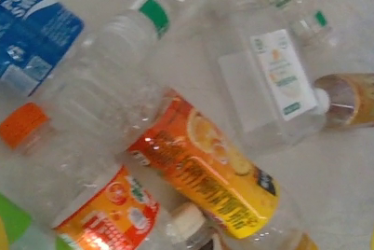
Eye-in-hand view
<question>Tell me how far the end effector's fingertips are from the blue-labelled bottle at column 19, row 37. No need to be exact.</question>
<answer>approximately 17cm</answer>
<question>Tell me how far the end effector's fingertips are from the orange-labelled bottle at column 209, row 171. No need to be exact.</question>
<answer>approximately 18cm</answer>
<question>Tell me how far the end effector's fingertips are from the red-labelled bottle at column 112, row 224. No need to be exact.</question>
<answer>approximately 14cm</answer>
